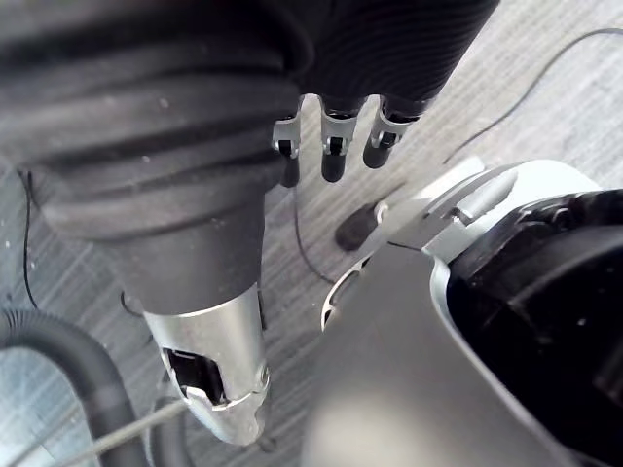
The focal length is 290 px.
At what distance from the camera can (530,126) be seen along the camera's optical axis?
49.4 centimetres

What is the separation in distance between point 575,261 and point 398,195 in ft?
1.58

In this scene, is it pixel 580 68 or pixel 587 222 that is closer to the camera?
pixel 587 222

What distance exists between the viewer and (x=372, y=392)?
79 mm

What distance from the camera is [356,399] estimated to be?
3.14 inches

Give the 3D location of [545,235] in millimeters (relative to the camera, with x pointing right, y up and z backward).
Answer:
(84, 3, -101)

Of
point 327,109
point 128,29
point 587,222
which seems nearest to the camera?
point 128,29

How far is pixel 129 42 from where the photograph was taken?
0.04 m

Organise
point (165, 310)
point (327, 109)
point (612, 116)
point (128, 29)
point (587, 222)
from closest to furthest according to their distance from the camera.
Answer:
point (128, 29), point (165, 310), point (587, 222), point (327, 109), point (612, 116)

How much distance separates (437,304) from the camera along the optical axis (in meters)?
0.09

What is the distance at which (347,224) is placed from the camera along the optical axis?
22.36 inches

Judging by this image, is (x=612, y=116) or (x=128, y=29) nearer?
(x=128, y=29)

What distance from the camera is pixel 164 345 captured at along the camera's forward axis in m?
0.07

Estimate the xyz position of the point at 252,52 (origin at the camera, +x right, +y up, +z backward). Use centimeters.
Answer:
(-0.8, 3.1, -4.8)

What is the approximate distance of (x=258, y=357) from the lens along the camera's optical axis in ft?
0.26

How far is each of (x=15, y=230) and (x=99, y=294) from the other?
29.9cm

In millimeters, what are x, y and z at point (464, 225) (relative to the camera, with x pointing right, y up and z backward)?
(72, 9, -131)

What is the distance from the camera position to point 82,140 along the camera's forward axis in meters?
0.04

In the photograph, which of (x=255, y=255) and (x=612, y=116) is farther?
(x=612, y=116)

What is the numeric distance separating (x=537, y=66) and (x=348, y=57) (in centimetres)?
60.6

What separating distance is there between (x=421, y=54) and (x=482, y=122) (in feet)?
1.76

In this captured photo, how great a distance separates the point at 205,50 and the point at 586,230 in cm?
11.8
